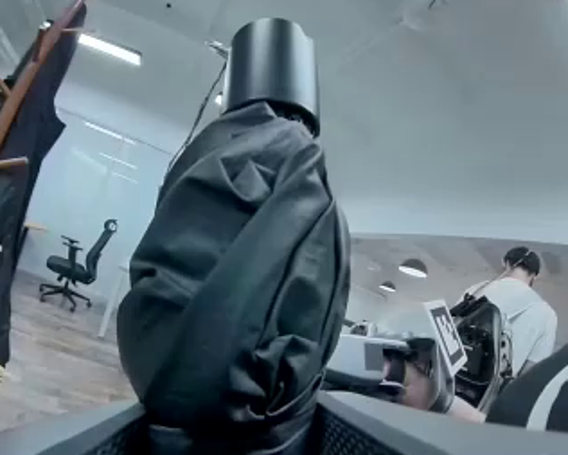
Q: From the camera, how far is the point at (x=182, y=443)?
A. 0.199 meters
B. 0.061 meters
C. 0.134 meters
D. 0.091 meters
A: B
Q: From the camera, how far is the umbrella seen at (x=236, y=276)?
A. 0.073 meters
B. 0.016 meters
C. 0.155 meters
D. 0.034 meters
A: A
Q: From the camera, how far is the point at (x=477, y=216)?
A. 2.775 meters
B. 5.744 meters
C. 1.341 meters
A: A
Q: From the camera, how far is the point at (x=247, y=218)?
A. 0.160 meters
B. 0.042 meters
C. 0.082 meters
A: C
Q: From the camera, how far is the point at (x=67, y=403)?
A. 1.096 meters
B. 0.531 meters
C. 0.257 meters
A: A
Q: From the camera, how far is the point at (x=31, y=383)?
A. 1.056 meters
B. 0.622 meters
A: A
